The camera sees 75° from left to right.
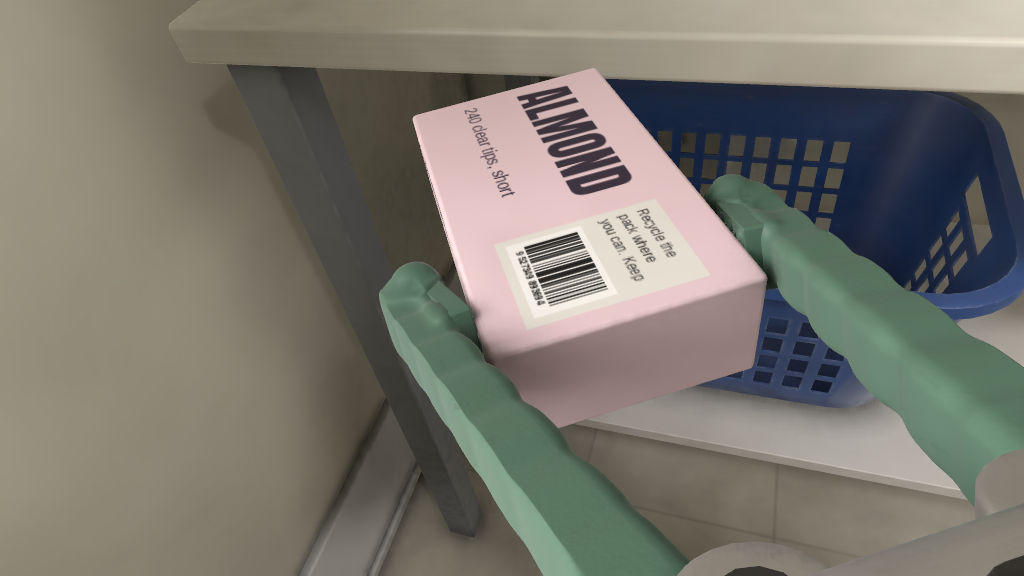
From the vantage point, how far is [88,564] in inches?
22.84

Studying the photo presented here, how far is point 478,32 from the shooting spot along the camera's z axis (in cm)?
39.7

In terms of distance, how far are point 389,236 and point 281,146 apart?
1.578 feet

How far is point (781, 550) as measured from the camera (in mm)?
70

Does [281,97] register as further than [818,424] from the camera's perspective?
No

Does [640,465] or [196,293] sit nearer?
[196,293]

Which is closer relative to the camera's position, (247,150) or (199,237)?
(199,237)

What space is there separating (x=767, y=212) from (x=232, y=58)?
417 mm

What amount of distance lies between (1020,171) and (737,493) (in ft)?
2.192

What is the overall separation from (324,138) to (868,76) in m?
0.397

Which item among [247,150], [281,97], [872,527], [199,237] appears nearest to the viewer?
[281,97]

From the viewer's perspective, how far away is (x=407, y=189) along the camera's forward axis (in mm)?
1060

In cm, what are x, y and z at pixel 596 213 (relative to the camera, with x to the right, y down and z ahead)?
(2.3, -2.0, 18.3)

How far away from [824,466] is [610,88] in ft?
2.411

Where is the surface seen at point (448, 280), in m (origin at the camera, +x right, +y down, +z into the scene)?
(-0.118, -0.014, 1.240)

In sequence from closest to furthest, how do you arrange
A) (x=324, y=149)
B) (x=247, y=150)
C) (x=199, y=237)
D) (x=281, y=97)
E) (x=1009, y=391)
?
(x=1009, y=391)
(x=281, y=97)
(x=324, y=149)
(x=199, y=237)
(x=247, y=150)

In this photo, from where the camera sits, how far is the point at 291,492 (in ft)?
2.825

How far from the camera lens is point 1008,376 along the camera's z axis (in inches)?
3.57

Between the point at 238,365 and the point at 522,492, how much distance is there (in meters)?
0.709

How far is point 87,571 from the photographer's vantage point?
58.0 centimetres

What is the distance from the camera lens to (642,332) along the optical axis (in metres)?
0.159

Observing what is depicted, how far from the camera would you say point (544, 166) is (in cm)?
20.3

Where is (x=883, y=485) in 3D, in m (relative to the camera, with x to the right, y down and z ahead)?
(0.590, 0.314, 1.063)
